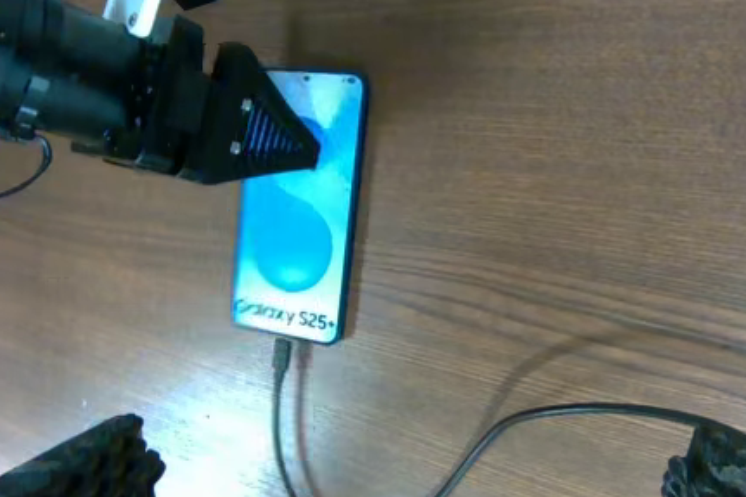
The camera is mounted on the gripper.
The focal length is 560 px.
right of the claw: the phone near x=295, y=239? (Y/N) N.
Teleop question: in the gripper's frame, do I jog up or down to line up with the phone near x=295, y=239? Down.
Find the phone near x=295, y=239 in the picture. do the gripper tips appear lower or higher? Lower.
